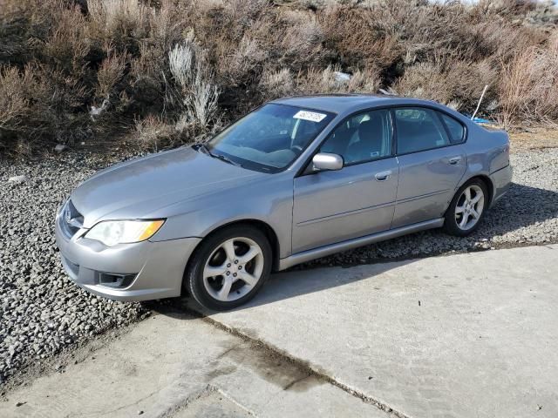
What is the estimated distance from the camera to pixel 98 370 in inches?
141

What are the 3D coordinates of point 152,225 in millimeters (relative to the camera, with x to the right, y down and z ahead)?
(-869, 110, 3898)

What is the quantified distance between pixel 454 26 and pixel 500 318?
43.7ft

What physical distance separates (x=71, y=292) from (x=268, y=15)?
422 inches

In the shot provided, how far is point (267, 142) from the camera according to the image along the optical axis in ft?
16.2

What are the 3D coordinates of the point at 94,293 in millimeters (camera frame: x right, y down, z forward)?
(-1300, 593, 4012)

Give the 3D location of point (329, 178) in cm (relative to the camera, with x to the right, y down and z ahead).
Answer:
(41, -25, 466)

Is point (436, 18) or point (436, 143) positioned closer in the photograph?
point (436, 143)

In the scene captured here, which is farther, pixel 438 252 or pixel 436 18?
pixel 436 18

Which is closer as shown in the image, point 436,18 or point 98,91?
point 98,91

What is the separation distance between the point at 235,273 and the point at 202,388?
3.46ft

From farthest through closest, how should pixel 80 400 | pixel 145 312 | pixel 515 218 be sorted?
1. pixel 515 218
2. pixel 145 312
3. pixel 80 400

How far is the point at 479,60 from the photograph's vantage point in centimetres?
1552

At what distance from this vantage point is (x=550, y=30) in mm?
21578

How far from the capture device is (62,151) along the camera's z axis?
321 inches

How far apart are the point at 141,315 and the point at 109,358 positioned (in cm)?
56

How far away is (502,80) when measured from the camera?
14.1 metres

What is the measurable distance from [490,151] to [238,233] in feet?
10.4

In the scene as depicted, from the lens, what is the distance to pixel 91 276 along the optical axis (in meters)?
4.00

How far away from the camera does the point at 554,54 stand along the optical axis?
1482cm

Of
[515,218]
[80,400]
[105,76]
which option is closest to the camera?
[80,400]

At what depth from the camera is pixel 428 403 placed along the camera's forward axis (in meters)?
3.29

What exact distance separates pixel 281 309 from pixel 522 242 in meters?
3.04
